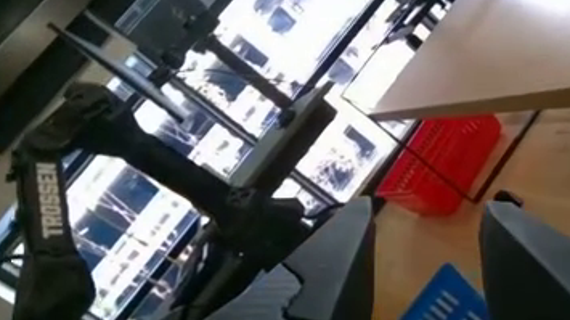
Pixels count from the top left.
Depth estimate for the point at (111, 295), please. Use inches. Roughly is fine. about 143 inches
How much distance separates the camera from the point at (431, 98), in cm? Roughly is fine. about 36 centimetres
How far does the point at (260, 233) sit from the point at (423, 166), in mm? about 293 millimetres
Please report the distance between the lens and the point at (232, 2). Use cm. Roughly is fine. about 370 centimetres
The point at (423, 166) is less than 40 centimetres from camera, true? no
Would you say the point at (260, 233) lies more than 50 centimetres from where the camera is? yes
